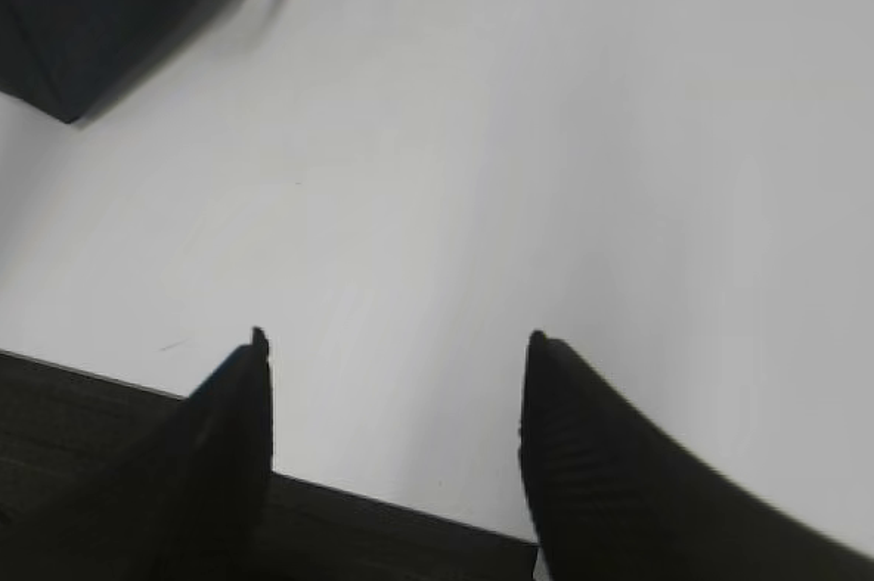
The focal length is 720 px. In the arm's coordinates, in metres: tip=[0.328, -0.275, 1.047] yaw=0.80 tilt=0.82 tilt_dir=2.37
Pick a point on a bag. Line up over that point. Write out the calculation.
Bag: at (77, 0)
Spot straight below the gripper: (387, 489)
Gap right in the picture ≈ -0.163 m
Gap up in the picture ≈ 0.243 m
Picture right, in the arm's axes = (cos(yaw), sin(yaw)) = (cos(0.80), sin(0.80)) = (0.697, 0.717)
Picture up, in the arm's axes = (-sin(yaw), cos(yaw)) = (-0.717, 0.697)
Move = gap right × picture right + gap up × picture up = -0.163 × (0.697, 0.717) + 0.243 × (-0.717, 0.697) = (-0.288, 0.052) m
Target = tip + move = (0.328, -0.275) + (-0.288, 0.052) = (0.040, -0.223) m
Distance to move = √((-0.288)² + 0.052²) = 0.293 m
Lined up before the move (within 0.02 m)? 0.293 ≥ 0.02, so no
